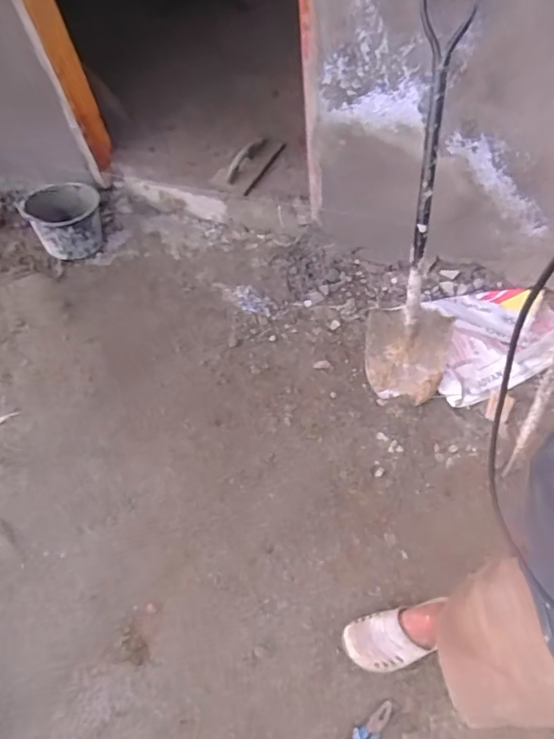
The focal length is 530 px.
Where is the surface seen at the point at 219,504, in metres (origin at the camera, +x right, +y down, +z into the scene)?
(-0.141, 0.333, 1.311)

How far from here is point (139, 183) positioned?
200.7 cm

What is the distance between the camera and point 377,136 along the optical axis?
57.80 inches

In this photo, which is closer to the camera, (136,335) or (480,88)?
(480,88)

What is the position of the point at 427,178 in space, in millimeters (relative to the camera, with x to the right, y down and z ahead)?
(358, -450, 1273)

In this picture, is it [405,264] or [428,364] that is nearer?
[428,364]

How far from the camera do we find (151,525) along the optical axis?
1278 millimetres

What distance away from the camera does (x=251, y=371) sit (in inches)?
62.98

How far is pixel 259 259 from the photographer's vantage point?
1887 mm

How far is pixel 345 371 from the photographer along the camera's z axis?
1618 millimetres

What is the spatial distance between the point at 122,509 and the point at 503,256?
133.9cm

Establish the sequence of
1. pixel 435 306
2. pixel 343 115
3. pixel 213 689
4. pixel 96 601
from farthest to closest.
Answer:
pixel 435 306
pixel 343 115
pixel 96 601
pixel 213 689

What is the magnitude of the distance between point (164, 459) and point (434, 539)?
2.329ft

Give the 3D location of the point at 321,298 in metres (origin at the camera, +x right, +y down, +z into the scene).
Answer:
(0.150, -0.237, 1.798)

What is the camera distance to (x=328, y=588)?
120.1 centimetres

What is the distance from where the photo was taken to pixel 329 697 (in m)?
1.067

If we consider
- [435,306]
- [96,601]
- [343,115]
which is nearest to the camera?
[96,601]

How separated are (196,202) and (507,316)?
113.8 centimetres

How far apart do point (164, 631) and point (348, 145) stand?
4.383 feet

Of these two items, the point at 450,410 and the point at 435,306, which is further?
the point at 435,306

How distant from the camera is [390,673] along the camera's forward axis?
1090 millimetres

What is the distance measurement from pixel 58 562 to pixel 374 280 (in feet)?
4.166

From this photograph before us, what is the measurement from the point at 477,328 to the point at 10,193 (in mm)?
1826
